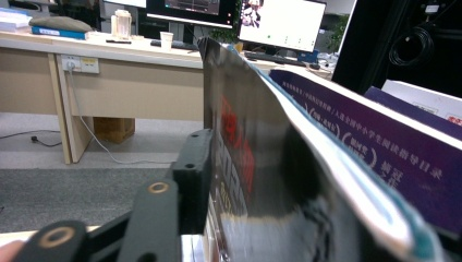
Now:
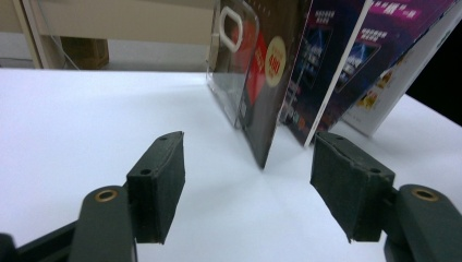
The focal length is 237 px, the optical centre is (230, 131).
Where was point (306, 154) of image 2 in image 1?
out of view
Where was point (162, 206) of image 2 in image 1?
on the gripper
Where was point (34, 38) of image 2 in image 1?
[66, 121]
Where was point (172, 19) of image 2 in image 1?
[194, 99]
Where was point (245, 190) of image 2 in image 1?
out of view
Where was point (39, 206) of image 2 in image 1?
out of view
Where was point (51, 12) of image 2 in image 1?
[84, 97]
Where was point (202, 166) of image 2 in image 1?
out of view
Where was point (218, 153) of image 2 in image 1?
out of view
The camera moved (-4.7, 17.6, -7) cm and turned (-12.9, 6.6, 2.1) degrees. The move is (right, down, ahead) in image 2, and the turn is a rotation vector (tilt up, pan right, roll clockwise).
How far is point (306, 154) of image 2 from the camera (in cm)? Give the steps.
Same point in image 1: out of view, so can't triangulate
Depth by eye ≈ 31.3 cm
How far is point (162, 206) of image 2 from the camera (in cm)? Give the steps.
Same point in image 1: it moves with the camera, so can't triangulate
Depth by eye ≈ 7.5 cm
